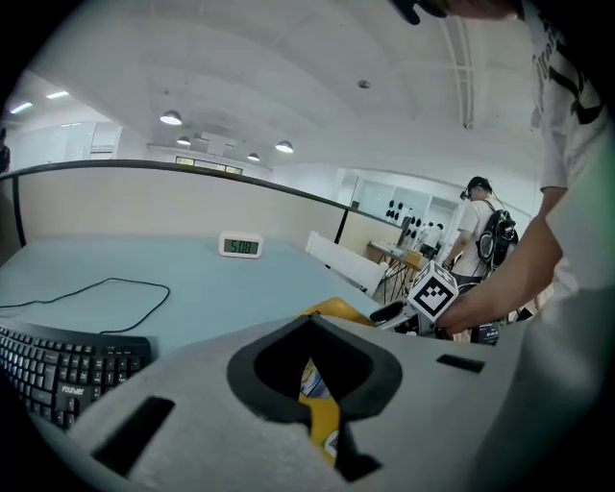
Input: Report the depth value at the clock. I need it in cm. Roughly is fine.
Output: 44 centimetres
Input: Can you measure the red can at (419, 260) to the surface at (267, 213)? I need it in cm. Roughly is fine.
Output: I'd need a view that shows the red can, and this one doesn't.
Input: Find the distance between the surface at (433, 170) and the camera. I need it in cm. Roughly is fine.
Output: 212 centimetres
Input: If I'm looking through this camera, how far away is the surface at (366, 190)? I need it in cm. Roughly is fine.
Output: 478 centimetres
